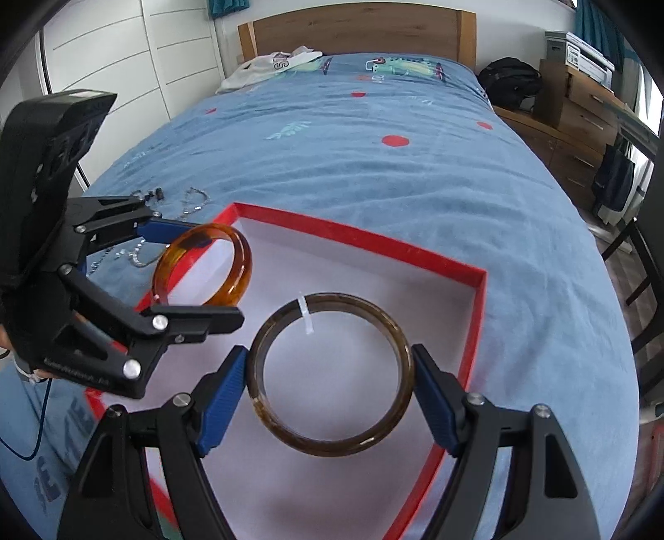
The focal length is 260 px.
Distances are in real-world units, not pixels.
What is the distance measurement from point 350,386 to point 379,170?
0.243 metres

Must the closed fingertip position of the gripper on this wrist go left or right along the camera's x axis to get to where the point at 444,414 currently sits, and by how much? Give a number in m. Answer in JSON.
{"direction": "right", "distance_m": 0.036}

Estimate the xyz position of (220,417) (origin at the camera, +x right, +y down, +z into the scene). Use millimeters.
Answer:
(-38, 49, 74)

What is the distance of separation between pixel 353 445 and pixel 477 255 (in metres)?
0.170

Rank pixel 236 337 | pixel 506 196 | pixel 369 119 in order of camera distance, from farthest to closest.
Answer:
pixel 369 119 > pixel 506 196 > pixel 236 337

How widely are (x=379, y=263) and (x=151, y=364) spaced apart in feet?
0.483

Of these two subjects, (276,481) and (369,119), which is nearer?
(276,481)

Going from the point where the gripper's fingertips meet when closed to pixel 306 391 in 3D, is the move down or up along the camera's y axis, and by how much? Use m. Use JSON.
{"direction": "down", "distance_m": 0.031}

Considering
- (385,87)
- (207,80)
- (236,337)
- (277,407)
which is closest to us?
(277,407)

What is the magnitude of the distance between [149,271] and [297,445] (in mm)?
224

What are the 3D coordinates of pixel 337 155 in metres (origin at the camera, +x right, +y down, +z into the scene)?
(0.011, -0.167, 0.316)

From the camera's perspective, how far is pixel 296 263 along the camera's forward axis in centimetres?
20.1

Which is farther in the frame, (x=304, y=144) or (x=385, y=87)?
(x=385, y=87)

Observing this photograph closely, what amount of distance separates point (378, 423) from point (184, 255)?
17.5cm

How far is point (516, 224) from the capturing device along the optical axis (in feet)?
0.651

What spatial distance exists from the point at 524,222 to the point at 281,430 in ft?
0.905

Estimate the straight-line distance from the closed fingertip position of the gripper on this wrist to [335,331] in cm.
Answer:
3.3

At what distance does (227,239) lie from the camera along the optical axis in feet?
0.513

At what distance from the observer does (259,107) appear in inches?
22.52

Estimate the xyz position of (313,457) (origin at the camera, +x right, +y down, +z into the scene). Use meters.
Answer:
(-0.008, 0.099, 0.116)

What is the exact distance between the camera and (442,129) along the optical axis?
38.2 centimetres

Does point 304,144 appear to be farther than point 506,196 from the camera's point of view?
Yes

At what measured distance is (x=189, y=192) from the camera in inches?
11.85

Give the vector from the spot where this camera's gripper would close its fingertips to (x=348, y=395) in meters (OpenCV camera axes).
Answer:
(0.010, 0.030, 0.006)

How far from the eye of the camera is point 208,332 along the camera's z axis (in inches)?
4.49

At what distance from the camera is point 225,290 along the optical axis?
129 millimetres

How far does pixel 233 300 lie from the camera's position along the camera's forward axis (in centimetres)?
13.1
